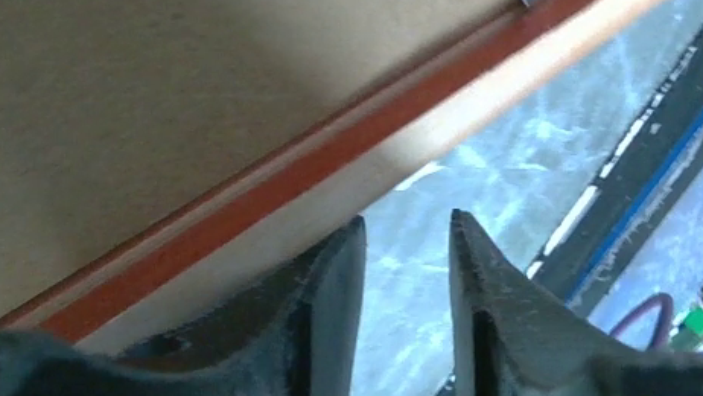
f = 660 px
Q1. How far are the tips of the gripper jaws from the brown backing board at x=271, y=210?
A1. 4 centimetres

